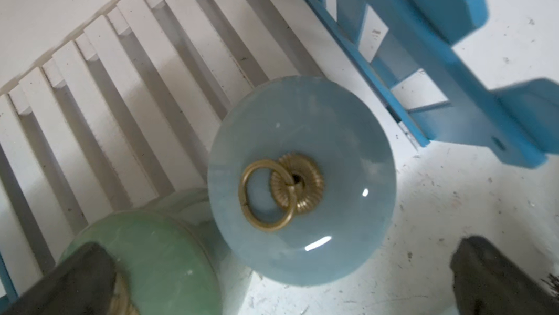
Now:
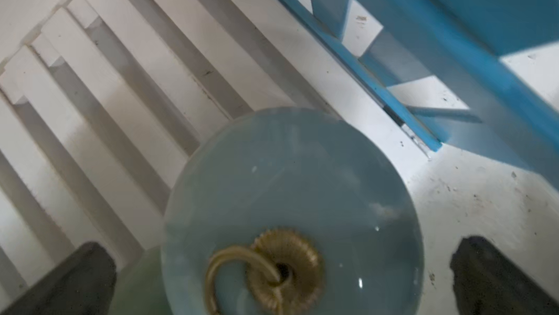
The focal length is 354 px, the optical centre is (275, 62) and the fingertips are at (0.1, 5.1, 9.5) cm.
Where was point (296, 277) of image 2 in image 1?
[305, 186]
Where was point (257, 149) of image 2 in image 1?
[283, 109]
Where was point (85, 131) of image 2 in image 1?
[141, 90]
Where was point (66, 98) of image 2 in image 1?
[129, 61]
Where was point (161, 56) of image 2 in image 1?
[209, 38]
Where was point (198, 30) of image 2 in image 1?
[241, 21]
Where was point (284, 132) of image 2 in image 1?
[305, 99]
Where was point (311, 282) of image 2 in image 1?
[314, 192]
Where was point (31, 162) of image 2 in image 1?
[95, 108]
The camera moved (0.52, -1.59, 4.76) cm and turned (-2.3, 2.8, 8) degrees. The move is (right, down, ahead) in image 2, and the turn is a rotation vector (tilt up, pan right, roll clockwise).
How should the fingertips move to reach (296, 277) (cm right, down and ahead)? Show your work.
Match in image 1: (305, 186)
Lens distortion: small
With the camera's turn undone = (305, 186) rotated by (2.3, -2.8, -8) degrees = (303, 166)
Shift in y = 166 - 277 = -111 px
Pixels from centre = 166 - 62 = 104 px
Depth = (focal length · move down - pixels from centre · move ahead) / shift = (354 · (-1.59) - 104 · 4.76) / (-111) = (-562.86 - 495.04) / (-111) = -1057.9 / (-111) = 9.5 cm
Right of the camera ≈ 0.6 cm
Down from the camera ≈ 5.4 cm
From the fingertips = (right, down, depth) - fingertips = (0.6, 5.4, 9.5) - (0.1, 5.1, 9.5) = (0.5, 0.3, 0.0) cm
Between the fingers? yes
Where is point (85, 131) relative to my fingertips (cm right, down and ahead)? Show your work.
Match in image 1: (141, 90)
Lens distortion: small
With the camera's turn undone = (141, 90) rotated by (2.3, -2.8, -8) degrees = (126, 96)
Shift in x = 126 - 85 = 41 px
Pixels from centre = 126 - 275 = -149 px
Depth = (focal length · move right - pixels from centre · move ahead) / shift = (354 · 0.52 - (-149) · 4.76) / 41 = (184.08 - (-709.24)) / 41 = 893.32 / 41 = 21.8 cm
Right of the camera ≈ -11.8 cm
Down from the camera ≈ 4.0 cm
From the fingertips = (right, down, depth) - fingertips = (-11.8, 4.0, 21.8) - (0.1, 5.1, 9.5) = (-11.9, -1.1, 12.3) cm
Between the fingers? no
